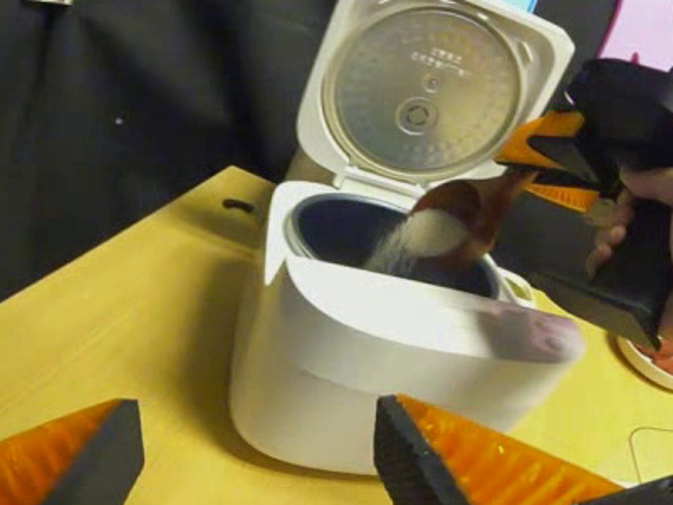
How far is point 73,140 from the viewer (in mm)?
883

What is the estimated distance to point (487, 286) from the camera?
48.6 cm

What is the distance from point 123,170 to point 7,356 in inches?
26.23

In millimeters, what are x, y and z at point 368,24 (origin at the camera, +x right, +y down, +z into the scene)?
(35, -236, 452)

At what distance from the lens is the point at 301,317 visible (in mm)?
308

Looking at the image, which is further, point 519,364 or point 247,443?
point 247,443

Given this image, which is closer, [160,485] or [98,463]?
[98,463]

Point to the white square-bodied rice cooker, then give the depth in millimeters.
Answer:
[359, 344], 305 millimeters

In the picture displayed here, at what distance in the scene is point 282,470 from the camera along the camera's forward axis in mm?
388

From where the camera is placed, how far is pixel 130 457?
0.465 feet

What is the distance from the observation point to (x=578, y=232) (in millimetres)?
903

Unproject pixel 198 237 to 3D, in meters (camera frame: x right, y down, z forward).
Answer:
(-0.170, -0.019, 0.651)

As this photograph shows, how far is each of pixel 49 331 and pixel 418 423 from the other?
371 millimetres

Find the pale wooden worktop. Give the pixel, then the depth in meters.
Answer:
(116, 353), 0.421 meters

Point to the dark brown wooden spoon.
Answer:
(460, 210)

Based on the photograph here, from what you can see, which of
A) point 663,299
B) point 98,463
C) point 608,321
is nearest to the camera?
point 98,463

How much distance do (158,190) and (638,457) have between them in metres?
0.930

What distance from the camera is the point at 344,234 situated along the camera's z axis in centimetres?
52.3

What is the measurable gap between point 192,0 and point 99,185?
17.22 inches

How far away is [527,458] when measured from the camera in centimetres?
12.0
